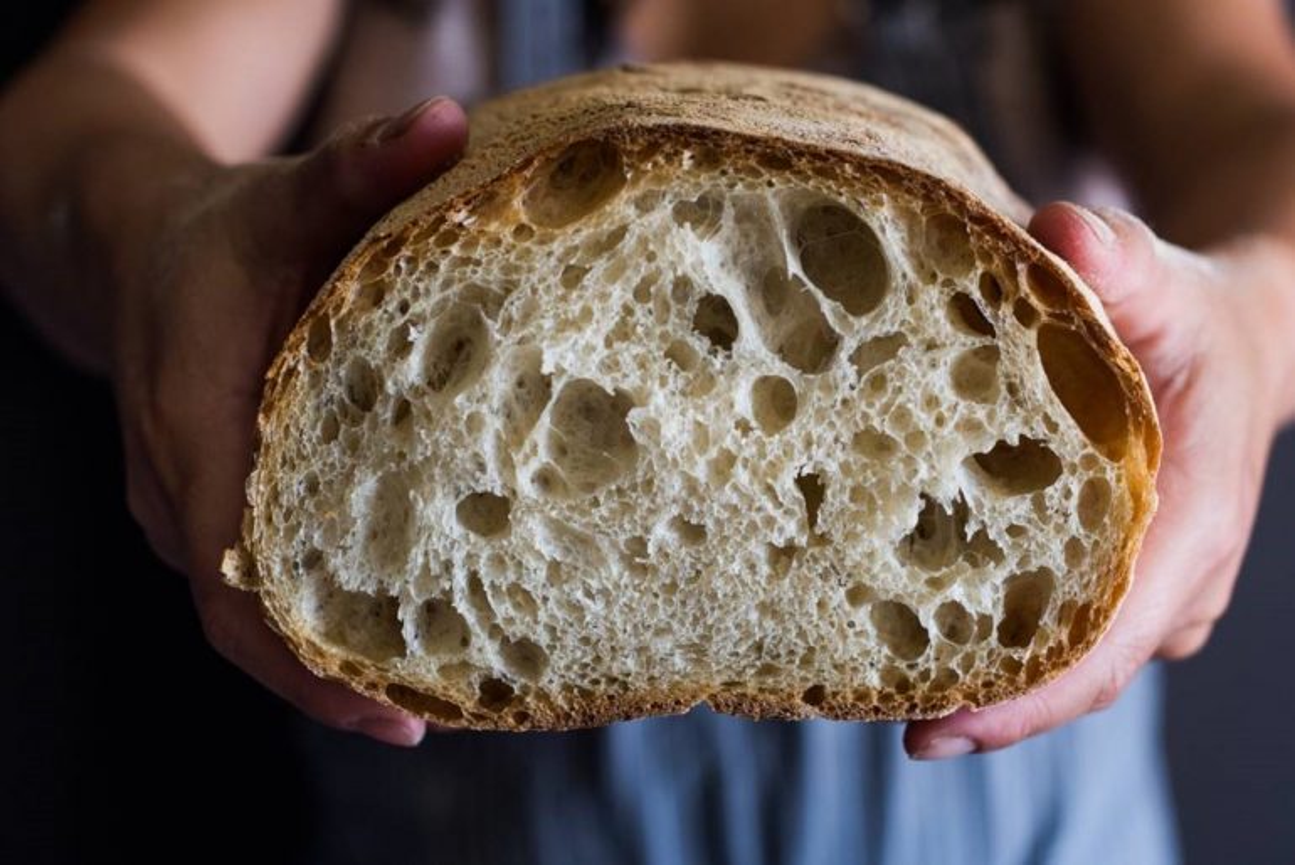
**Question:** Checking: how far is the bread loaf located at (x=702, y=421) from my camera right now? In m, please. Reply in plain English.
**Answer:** Its depth is about 0.36m.

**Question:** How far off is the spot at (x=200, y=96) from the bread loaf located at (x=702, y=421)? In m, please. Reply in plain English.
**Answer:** 0.21m

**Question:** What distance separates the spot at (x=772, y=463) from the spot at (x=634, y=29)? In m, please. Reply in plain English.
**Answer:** roughly 0.20m

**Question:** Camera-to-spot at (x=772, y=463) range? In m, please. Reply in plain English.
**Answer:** I'd say 0.36m.

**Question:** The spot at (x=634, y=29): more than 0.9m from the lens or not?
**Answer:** No.

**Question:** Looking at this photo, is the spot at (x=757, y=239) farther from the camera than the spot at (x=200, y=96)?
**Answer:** No.

